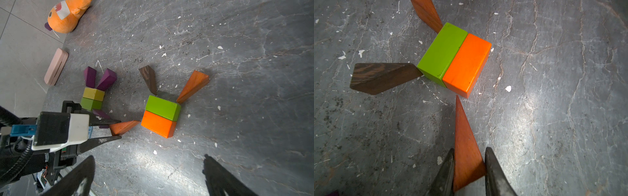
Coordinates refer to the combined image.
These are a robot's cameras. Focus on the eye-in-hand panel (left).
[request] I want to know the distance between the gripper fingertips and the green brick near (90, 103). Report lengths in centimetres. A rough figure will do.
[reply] 27 centimetres.
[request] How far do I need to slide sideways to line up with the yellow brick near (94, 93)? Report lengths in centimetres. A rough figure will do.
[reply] Left by 16 centimetres.
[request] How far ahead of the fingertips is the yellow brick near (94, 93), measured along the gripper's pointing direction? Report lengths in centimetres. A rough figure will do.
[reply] 22 centimetres.
